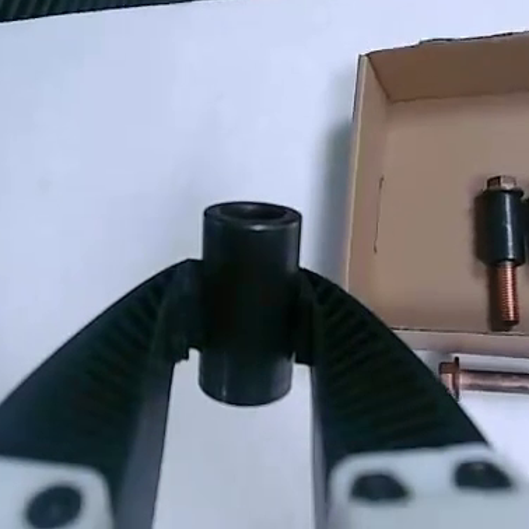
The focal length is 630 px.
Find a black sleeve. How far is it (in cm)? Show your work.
Pixel: (248, 322)
Endpoints: (248, 405), (254, 204)
Span in pixels = sqrt((254 - 248)**2 + (405 - 204)**2) = 201 px
Actual span ~ 4.2 cm
Depth = focal length * actual span / span in pixels = 630 * 4.2 / 201 = 13.2 cm
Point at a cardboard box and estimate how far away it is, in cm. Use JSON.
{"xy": [427, 210], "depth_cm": 34.1}
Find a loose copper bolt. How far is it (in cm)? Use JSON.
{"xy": [528, 385], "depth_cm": 28.8}
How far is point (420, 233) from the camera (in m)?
0.339
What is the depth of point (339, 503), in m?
0.075
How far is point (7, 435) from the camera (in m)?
0.084
